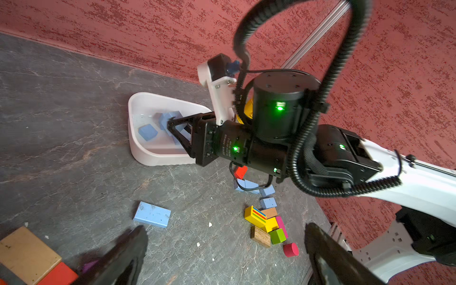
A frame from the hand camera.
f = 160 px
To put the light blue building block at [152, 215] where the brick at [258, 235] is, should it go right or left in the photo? Right.
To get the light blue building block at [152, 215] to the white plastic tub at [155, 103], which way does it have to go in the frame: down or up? Up.
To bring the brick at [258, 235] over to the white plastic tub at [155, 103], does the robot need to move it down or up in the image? Up.
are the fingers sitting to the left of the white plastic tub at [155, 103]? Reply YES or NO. NO.
